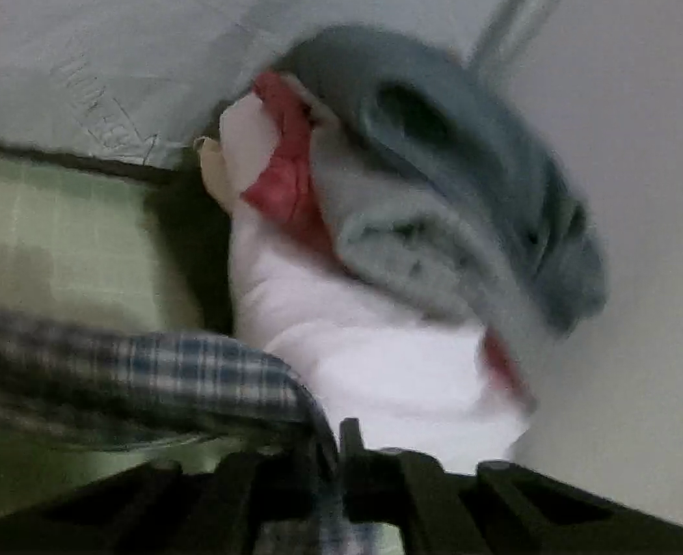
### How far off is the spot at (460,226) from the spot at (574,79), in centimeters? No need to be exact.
Just about 27 cm.

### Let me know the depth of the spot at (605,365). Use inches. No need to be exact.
Its depth is about 14 in.

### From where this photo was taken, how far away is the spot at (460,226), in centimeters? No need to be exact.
The camera is 24 cm from the spot at (460,226).

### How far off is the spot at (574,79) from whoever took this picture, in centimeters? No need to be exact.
It's roughly 39 cm from the lens.

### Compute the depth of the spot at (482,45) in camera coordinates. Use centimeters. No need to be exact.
Roughly 42 cm from the viewpoint.

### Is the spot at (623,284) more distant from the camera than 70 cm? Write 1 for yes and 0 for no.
0

